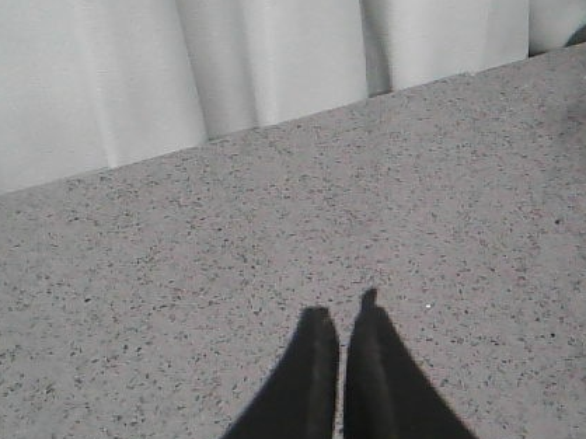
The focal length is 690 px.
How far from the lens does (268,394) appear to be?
8.6 cm

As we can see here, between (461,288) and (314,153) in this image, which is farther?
(314,153)

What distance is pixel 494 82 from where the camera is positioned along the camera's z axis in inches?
21.11

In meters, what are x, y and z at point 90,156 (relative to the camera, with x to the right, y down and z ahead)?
(-0.136, -0.043, 0.478)

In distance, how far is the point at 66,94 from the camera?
0.446 m

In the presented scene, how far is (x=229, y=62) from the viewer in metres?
0.485

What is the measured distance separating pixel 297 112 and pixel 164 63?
4.47 inches

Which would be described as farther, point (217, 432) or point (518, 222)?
point (518, 222)

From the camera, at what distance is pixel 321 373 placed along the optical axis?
90 millimetres

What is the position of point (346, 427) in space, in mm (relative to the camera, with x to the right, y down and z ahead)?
(8, 31, 106)

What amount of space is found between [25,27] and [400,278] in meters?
0.264

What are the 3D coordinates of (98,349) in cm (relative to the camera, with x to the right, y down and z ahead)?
(-10.0, 6.7, 37.5)

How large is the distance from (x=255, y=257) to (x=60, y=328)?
110 mm

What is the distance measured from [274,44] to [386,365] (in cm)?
40.0

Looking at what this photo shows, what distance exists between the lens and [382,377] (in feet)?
0.293

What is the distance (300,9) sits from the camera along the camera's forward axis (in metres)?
0.458

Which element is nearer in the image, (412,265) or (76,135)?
(412,265)

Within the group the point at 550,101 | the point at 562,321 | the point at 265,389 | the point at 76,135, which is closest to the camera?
the point at 265,389

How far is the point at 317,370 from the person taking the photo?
0.298ft

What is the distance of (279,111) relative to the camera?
50.8 centimetres

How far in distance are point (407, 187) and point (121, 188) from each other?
0.189 meters

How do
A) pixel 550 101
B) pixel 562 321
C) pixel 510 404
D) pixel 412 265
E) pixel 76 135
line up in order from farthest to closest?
pixel 550 101 → pixel 76 135 → pixel 412 265 → pixel 562 321 → pixel 510 404

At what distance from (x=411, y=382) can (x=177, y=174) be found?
40.0cm
